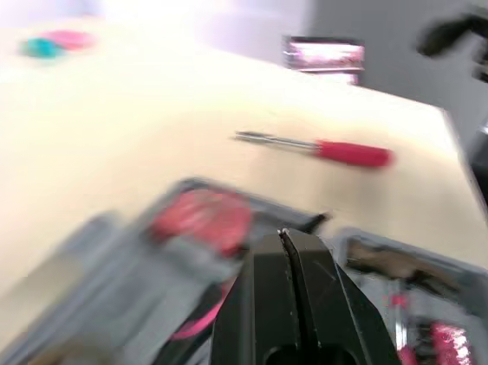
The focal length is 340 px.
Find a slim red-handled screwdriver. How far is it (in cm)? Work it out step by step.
Position in the image: (348, 153)
Endpoints: (236, 135), (391, 160)
Size in pixels = sqrt((391 - 236)^2 + (160 - 135)^2) = 157 px
True size ≈ 17.1 cm
Depth = focal length * true size / size in pixels = 340 * 17.1 / 157 = 37.0 cm
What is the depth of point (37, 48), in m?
0.48
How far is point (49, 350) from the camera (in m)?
0.14
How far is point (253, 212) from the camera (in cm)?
25.8
